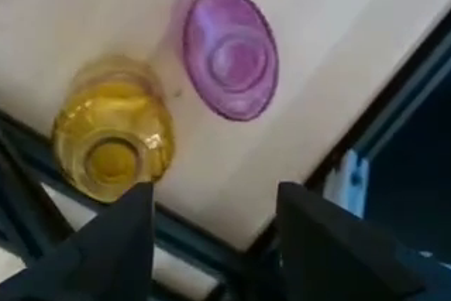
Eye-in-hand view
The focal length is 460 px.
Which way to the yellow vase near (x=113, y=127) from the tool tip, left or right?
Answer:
Left.
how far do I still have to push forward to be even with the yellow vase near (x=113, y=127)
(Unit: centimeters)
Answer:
9.8 centimeters.
